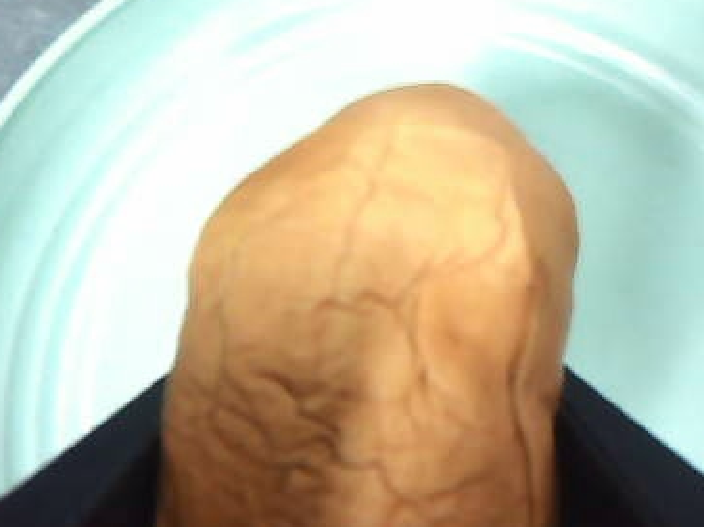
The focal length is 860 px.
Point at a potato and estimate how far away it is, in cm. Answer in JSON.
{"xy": [365, 386], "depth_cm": 8.6}
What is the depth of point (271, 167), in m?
0.103
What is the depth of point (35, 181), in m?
0.182
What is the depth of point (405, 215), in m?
0.092
